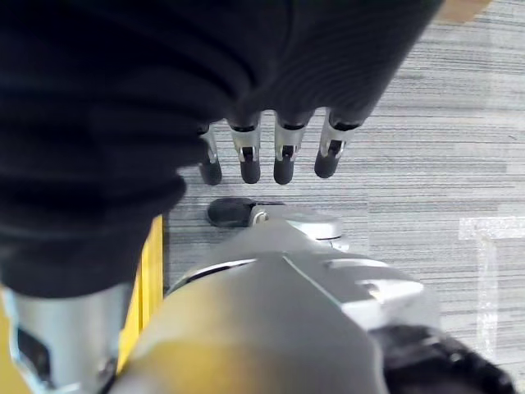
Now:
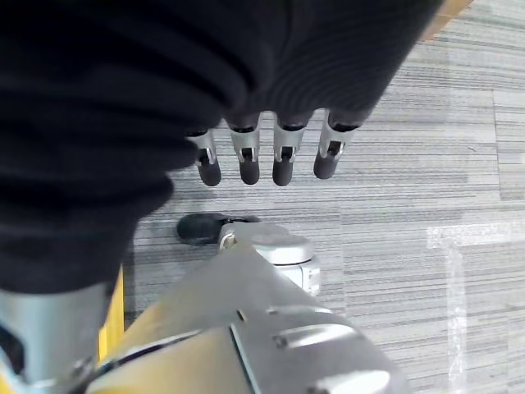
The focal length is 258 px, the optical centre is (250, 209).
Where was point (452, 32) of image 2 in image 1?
[495, 13]
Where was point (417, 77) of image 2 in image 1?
[455, 61]
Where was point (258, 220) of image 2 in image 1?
[286, 205]
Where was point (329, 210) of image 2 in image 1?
[356, 198]
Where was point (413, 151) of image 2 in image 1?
[449, 138]
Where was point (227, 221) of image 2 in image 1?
[256, 204]
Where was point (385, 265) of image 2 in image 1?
[413, 255]
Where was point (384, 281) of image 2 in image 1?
[411, 271]
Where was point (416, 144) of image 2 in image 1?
[452, 131]
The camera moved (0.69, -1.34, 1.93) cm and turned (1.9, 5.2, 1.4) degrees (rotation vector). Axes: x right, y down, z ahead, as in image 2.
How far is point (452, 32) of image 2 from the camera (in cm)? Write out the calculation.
Same point in image 1: (495, 13)
Lens distortion: too large to triangulate
Estimated depth ≈ 67.3 cm
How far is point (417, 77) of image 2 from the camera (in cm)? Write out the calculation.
Same point in image 1: (455, 61)
Lens distortion: small
Corrected for the turn = (455, 61) rotated by (-1.9, -5.2, -1.4) degrees = (413, 77)
Disparity in x = 413 − 417 = -4 px, too small to triangulate
Estimated depth ≈ 65.9 cm
